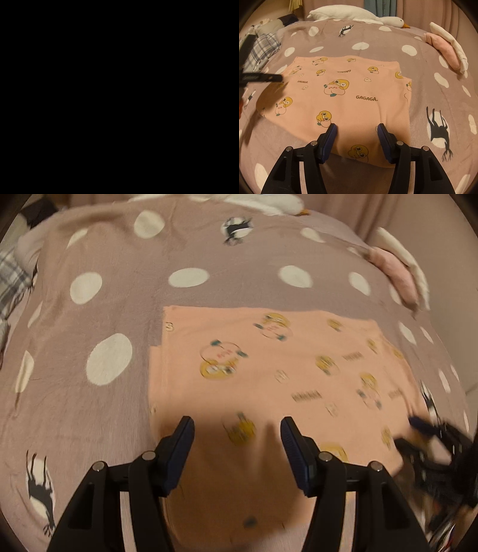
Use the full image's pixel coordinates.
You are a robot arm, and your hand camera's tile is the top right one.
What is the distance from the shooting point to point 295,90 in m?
0.167

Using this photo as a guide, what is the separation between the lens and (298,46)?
36.2 centimetres

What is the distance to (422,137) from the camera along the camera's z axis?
10.7 centimetres

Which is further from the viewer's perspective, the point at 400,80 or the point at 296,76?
the point at 296,76

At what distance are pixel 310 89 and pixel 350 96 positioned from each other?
8.5 cm

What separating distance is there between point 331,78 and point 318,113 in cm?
8.4

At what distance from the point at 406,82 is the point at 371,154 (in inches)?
5.65

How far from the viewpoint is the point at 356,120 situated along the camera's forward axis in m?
0.127

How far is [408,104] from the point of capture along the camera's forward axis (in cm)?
14.2

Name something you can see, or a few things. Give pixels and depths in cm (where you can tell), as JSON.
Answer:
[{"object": "mauve polka-dot blanket", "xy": [433, 92], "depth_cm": 15.6}, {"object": "white plush goose", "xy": [358, 16]}, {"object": "peach-pink garment", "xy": [343, 95], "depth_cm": 15.4}, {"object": "plaid cloth", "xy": [263, 50]}]

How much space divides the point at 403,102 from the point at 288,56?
0.541m

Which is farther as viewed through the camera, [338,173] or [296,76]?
[296,76]

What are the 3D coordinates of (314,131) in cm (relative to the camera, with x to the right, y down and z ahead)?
(-6.3, 4.1, 11.8)

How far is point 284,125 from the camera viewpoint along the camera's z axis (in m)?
0.119

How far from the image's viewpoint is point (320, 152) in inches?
2.63

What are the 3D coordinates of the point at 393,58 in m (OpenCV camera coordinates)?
(0.115, -0.146, 0.260)

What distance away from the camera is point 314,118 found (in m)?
0.130

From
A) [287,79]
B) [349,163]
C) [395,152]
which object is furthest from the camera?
[287,79]
